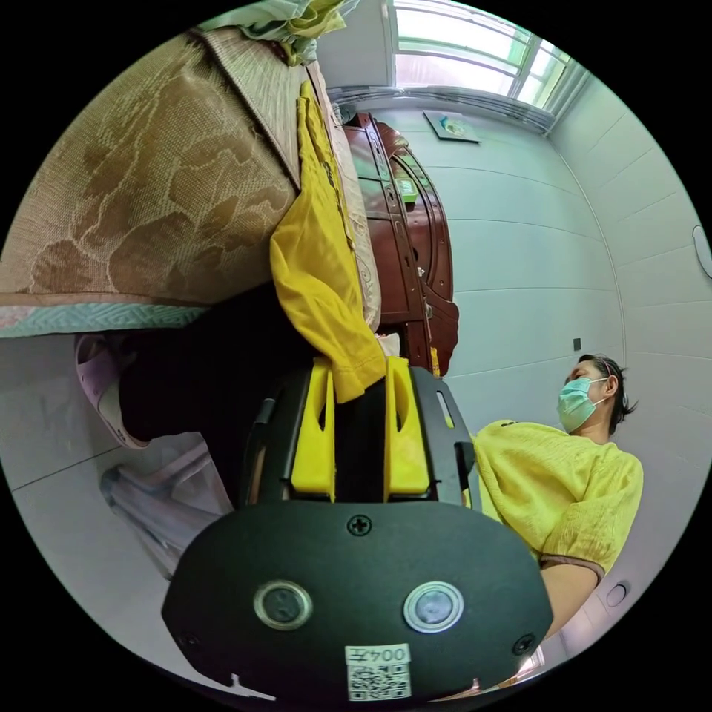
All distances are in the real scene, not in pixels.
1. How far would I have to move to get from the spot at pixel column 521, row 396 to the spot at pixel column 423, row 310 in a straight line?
38.6 in.
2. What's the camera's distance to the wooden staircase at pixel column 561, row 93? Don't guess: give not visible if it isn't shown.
not visible
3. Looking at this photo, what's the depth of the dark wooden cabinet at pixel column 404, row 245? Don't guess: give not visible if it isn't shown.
41.1 in.
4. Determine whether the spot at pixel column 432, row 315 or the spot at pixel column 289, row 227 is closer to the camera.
The spot at pixel column 289, row 227.
